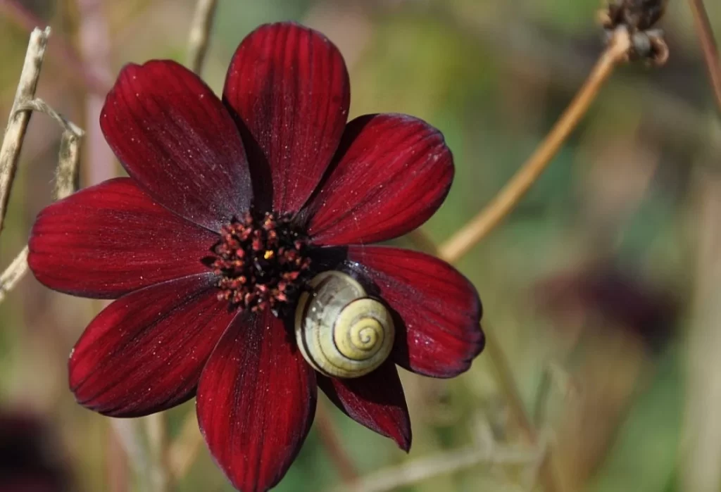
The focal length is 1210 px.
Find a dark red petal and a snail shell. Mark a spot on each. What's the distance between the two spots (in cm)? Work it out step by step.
Dark red petal: at (288, 110), depth: about 11.8 cm
Snail shell: at (342, 327), depth: about 10.9 cm
Difference in the image plane: about 2.1 cm
Depth difference = 11.8 - 10.9 = 0.9 cm
Distance = sqrt(difference in the image plane^2 + depth difference^2) = sqrt(2.1^2 + 0.9^2) = 2.3 cm
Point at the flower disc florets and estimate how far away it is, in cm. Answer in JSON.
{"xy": [260, 262], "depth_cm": 12.1}
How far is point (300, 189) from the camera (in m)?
0.12
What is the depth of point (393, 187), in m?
0.12
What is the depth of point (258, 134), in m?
0.12
